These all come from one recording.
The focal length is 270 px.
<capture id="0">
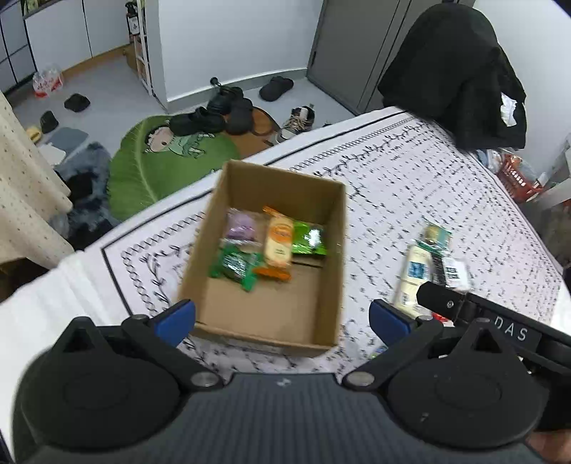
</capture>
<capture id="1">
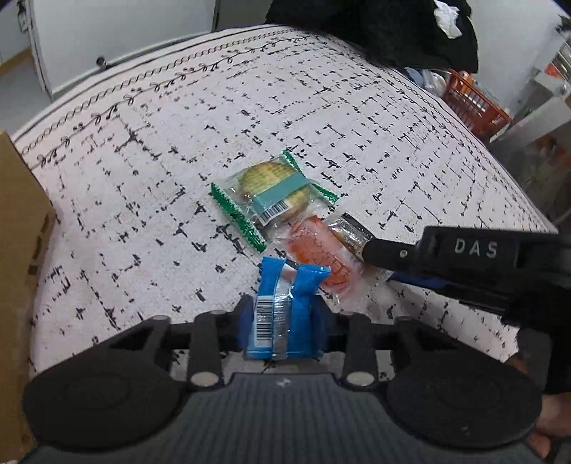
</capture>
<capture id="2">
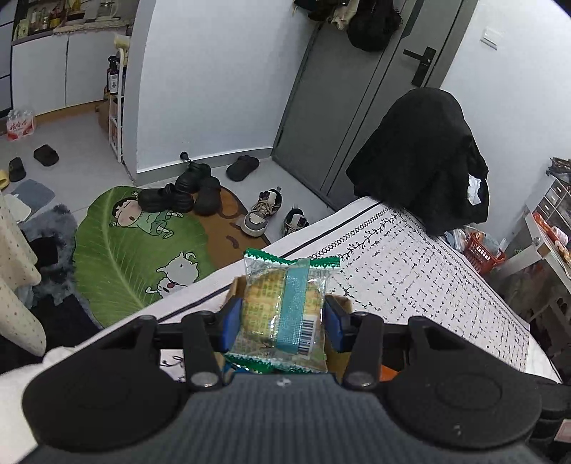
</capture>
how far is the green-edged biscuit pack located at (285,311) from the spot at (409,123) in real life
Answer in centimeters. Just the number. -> 75.7
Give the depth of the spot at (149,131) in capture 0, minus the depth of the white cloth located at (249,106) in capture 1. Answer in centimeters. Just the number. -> 84.3
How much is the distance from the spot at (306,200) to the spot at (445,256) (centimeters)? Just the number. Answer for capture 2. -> 99.2
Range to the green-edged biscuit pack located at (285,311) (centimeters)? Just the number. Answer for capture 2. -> 12.9
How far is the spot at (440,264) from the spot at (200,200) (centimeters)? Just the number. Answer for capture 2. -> 101.5
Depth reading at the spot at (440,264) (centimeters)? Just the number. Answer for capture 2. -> 61.8
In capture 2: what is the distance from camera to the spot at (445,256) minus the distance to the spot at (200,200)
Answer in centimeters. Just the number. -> -53.4
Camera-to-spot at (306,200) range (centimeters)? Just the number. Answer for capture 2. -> 154.7
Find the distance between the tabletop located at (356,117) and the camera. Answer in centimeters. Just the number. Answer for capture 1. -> 27.9
